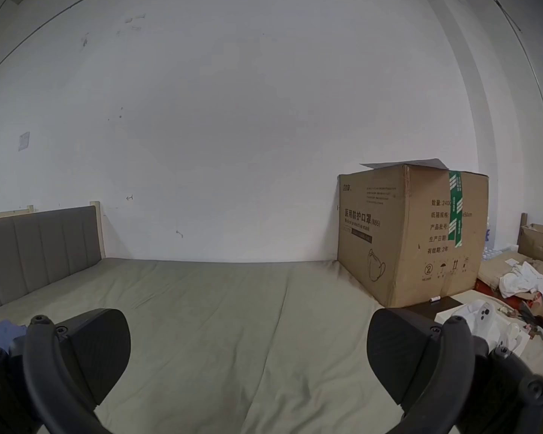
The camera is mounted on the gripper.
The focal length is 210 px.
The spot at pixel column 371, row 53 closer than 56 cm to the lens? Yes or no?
No.
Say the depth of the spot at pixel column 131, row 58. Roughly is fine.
Approximately 0.99 m.
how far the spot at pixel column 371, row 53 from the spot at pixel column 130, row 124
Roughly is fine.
Estimated: 1.67 m.
